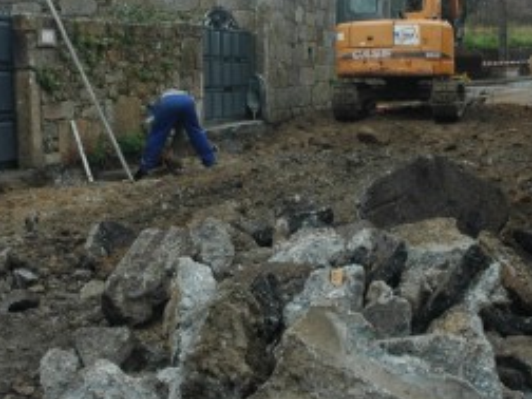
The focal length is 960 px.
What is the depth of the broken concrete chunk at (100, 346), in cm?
385.5
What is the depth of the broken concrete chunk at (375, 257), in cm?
425.0
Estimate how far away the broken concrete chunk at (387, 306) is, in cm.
367.2
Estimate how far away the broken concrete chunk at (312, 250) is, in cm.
446.5
